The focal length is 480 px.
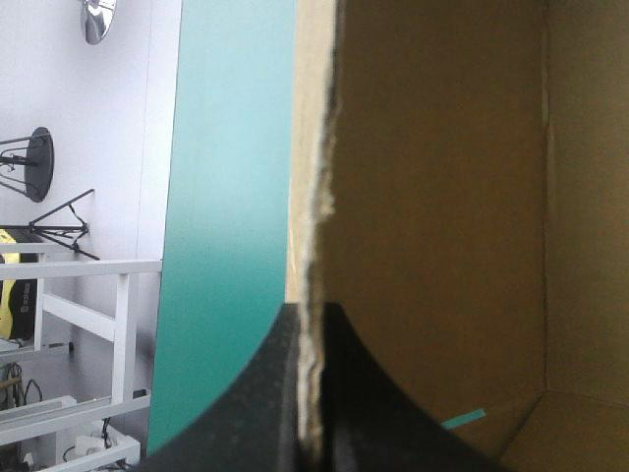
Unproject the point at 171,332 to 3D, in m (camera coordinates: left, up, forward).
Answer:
(0.154, -0.134, 0.542)

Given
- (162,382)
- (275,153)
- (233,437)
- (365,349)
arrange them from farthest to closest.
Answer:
(162,382)
(275,153)
(365,349)
(233,437)

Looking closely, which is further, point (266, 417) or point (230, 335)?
point (230, 335)

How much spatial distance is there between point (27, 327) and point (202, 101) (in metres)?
2.27

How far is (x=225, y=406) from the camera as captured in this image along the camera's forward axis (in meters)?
0.07

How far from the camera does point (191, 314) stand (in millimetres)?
515

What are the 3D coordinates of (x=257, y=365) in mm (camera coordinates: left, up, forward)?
(10, -28, 87)

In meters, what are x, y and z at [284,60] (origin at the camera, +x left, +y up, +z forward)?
(0.023, 0.132, 0.425)

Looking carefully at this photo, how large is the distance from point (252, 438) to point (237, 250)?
404 mm

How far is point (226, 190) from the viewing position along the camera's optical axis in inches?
18.82

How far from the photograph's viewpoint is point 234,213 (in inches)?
18.43

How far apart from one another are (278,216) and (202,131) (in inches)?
5.88

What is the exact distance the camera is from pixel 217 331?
48.2 centimetres

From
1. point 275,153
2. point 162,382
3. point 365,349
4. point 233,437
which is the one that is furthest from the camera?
point 162,382

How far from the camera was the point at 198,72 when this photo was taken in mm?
519

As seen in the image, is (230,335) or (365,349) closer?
(365,349)

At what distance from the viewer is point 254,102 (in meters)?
0.45

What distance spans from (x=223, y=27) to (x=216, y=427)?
1.567 ft

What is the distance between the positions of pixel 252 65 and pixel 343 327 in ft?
1.29

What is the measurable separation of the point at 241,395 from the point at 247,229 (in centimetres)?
38.0

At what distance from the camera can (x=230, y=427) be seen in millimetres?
68

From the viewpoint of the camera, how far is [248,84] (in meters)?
0.46

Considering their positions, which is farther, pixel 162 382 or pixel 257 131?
pixel 162 382
